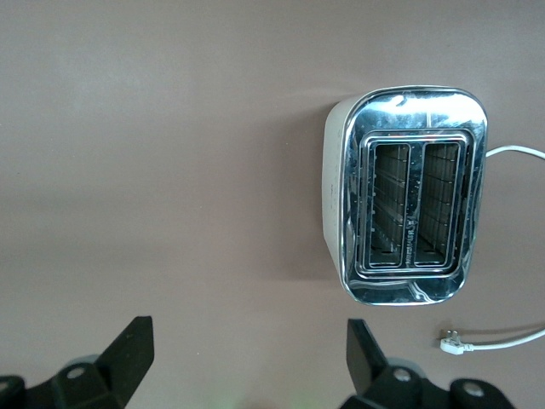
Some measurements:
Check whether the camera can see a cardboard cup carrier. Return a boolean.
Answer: false
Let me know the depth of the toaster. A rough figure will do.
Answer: 36 cm
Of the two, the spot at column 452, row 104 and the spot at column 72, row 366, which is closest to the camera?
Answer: the spot at column 72, row 366
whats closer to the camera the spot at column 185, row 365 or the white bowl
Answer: I'd need a view that shows the white bowl, and this one doesn't.
